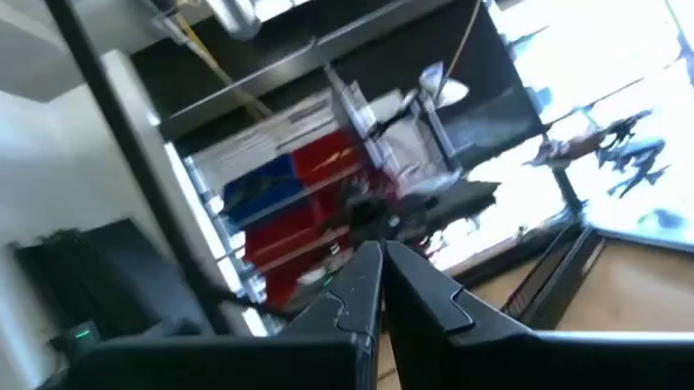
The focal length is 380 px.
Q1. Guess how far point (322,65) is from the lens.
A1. 2.96 m

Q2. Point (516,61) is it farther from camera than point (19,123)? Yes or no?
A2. yes

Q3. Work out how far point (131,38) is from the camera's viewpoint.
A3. 2.73 m

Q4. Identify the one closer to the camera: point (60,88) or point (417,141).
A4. point (417,141)

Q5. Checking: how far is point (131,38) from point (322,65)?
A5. 1.39 m

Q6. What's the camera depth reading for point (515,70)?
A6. 3.00 m

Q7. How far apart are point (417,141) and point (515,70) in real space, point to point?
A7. 1.88 m

